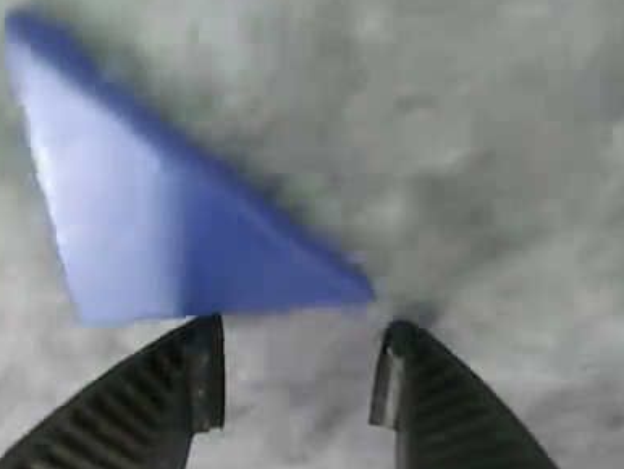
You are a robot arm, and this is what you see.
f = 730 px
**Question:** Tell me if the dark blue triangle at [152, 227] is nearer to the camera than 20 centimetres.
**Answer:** yes

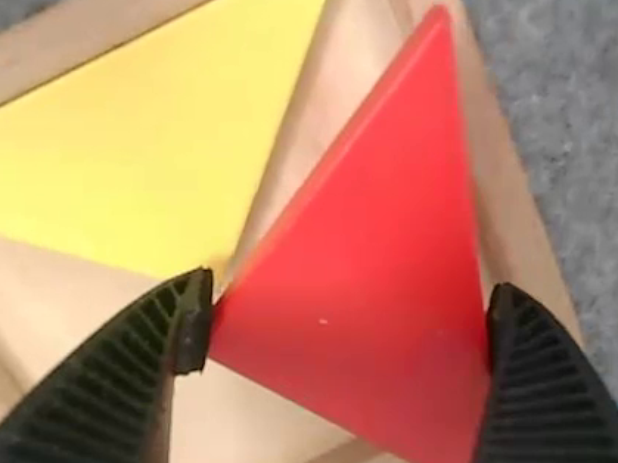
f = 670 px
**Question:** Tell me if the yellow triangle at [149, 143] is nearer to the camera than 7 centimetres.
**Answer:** no

